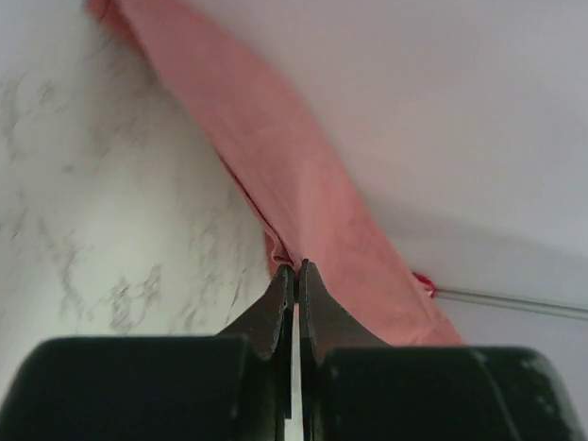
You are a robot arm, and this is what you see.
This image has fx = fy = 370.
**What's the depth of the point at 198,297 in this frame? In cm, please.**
51.3 cm

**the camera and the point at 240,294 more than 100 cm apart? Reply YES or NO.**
NO

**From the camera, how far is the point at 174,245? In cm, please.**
47.4 cm

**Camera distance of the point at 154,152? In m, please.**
0.443 m

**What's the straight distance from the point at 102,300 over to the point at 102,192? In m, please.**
0.117 m

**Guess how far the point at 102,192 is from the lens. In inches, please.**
15.5 in

